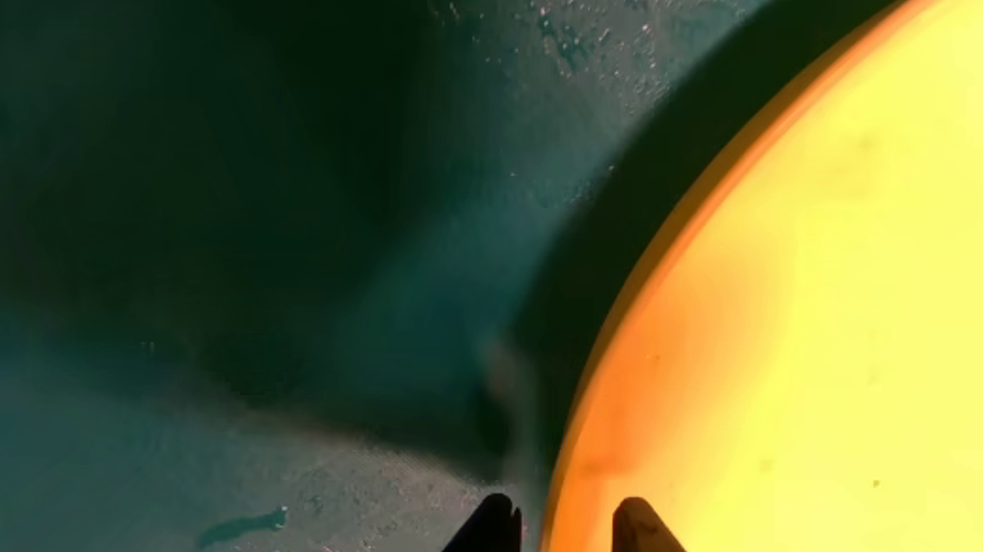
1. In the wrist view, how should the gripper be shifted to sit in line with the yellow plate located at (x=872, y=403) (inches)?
right by 2.2, up by 0.3
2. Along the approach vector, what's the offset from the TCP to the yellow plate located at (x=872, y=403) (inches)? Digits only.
0.8
